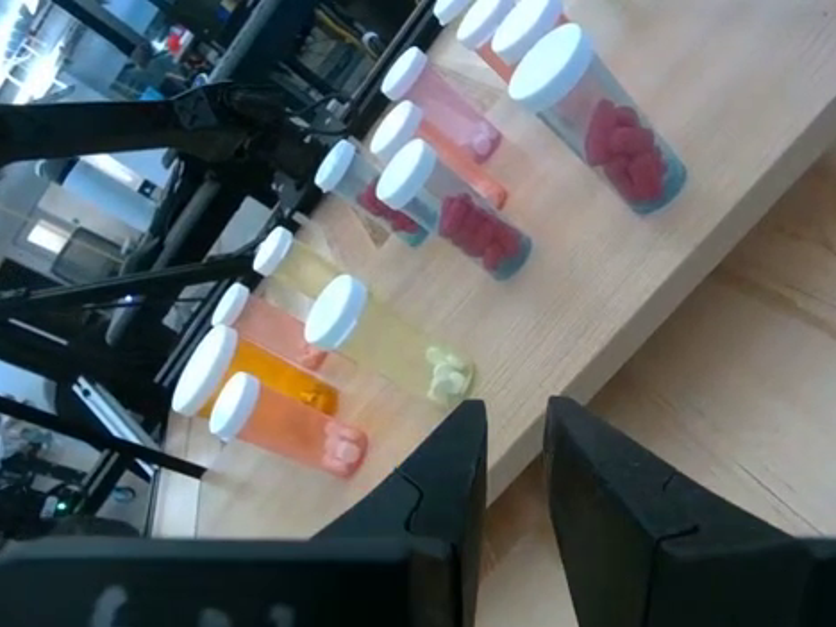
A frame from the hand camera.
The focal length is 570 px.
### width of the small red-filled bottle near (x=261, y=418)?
25 millimetres

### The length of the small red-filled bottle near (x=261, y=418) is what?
70 millimetres

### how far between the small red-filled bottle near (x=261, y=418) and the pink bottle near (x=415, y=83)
172 millimetres

